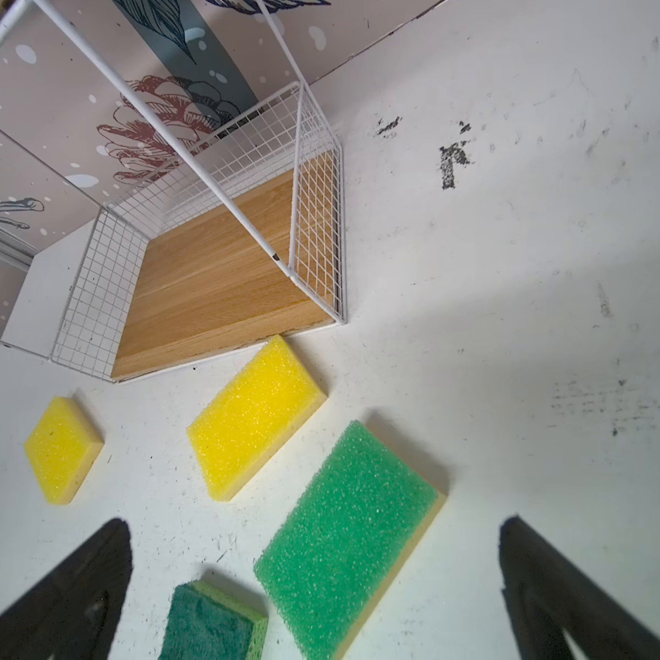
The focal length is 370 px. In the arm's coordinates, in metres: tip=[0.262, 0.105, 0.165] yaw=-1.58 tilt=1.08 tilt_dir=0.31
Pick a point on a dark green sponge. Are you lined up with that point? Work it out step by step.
Dark green sponge: pixel (208, 626)
Going straight down, the gripper lands at: (447, 546)
Gap right in the image ≈ -0.159 m
Gap up in the image ≈ -0.041 m
Image right, in the arm's axes = (cos(yaw), sin(yaw)) = (cos(-1.58), sin(-1.58)) = (-0.009, -1.000)
Image up, in the arm's axes = (-sin(yaw), cos(yaw)) = (1.000, -0.009)
Move = gap right × image right + gap up × image up = -0.159 × (-0.009, -1.000) + (-0.041) × (1.000, -0.009) = (-0.040, 0.159) m
Goal = tip + move = (0.262, 0.105) + (-0.040, 0.159) = (0.222, 0.264) m
Distance to move = √((-0.040)² + 0.159²) = 0.164 m
Lined up (within 0.02 m)? 0.164 ≥ 0.02, so no
